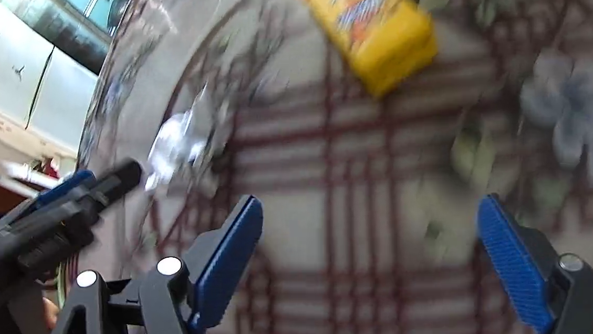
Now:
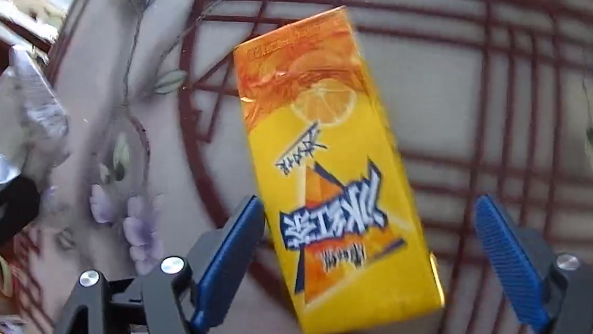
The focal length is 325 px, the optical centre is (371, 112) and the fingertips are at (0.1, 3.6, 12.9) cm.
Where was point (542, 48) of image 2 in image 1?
[376, 168]
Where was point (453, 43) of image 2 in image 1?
[304, 186]
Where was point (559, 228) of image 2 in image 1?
[412, 315]
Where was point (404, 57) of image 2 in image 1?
[273, 204]
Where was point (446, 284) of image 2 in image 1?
out of view
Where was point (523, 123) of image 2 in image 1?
[364, 238]
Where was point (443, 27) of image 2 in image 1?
[296, 174]
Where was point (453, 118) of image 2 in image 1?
[309, 245]
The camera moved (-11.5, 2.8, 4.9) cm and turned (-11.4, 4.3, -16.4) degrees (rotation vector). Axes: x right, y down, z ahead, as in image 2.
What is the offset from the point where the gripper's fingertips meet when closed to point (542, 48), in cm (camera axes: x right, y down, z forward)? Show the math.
Match in image 1: (376, 168)
Lens distortion: too large to triangulate
Depth by eye ≈ 16.4 cm
Right of the camera ≈ 9.7 cm
Down from the camera ≈ -3.6 cm
From the fingertips = (right, down, depth) - fingertips = (9.7, -3.6, 16.4) - (0.1, 3.6, 12.9) = (9.6, -7.2, 3.5) cm
Between the fingers? no
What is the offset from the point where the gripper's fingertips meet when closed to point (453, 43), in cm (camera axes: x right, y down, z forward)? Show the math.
Match in image 1: (304, 186)
Lens distortion: small
With the camera's turn undone = (304, 186) rotated by (11.4, -4.3, 16.4) degrees = (271, 96)
Parallax in x = 271 - 453 = -182 px
Pixels from centre = 271 - 371 = -100 px
Depth = (focal length · move right - pixels from centre · move ahead) / parallax = (325 · (-11.5) - (-100) · 4.9) / (-182) = (-3737.5 - (-490)) / (-182) = -3247.5 / (-182) = 17.8 cm
Right of the camera ≈ 4.7 cm
Down from the camera ≈ -3.9 cm
From the fingertips = (right, down, depth) - fingertips = (4.7, -3.9, 17.8) - (0.1, 3.6, 12.9) = (4.6, -7.5, 4.9) cm
Between the fingers? no
